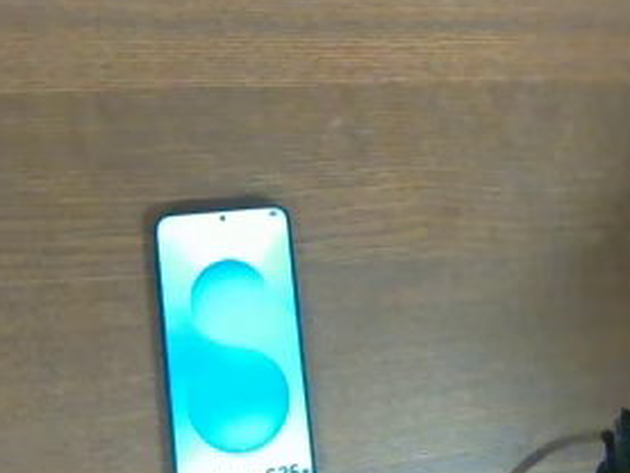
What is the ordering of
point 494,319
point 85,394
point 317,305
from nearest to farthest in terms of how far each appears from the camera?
point 85,394 → point 317,305 → point 494,319

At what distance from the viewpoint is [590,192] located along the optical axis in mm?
480

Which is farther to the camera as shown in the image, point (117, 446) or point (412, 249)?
point (412, 249)

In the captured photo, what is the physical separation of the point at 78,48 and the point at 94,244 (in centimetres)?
11.0

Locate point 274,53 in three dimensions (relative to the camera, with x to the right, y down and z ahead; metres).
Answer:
(-0.025, -0.109, 0.432)

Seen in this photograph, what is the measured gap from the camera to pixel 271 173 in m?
0.426

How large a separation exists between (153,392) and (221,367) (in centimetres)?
3.9

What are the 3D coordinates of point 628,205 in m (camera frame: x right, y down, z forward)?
(0.203, -0.021, 0.487)

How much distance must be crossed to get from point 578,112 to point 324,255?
0.648ft

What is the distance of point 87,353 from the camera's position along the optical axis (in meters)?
0.392

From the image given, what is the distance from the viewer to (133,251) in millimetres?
402

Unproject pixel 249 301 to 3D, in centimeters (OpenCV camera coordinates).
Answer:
(-3.7, 3.5, 40.8)

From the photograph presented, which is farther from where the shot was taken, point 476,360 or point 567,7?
point 567,7

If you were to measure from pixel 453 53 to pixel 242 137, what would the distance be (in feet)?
0.483

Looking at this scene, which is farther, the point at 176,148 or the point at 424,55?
the point at 424,55

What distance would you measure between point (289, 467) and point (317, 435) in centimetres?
2.4

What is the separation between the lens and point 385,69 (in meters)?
0.450

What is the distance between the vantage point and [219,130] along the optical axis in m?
0.420

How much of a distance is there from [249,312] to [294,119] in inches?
4.55

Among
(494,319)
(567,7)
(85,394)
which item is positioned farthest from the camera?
(567,7)

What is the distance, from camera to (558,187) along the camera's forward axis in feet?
1.557

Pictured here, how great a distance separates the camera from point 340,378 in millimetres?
427

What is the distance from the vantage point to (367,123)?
0.444 m
